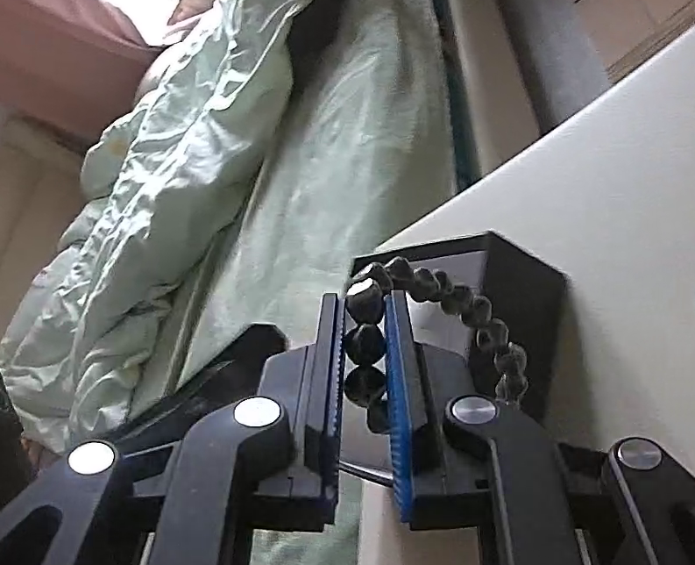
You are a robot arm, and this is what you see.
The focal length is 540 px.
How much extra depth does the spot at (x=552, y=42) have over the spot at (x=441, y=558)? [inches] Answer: 29.1 inches.
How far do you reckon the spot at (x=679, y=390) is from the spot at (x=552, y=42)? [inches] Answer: Looks like 40.0 inches.
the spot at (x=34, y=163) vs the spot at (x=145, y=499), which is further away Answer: The farther one is the spot at (x=34, y=163).
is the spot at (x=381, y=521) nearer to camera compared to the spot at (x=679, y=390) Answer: No.
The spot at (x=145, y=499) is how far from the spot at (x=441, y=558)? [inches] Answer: It comes to 8.8 inches.
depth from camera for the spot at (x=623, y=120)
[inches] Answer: Around 9.9 inches.
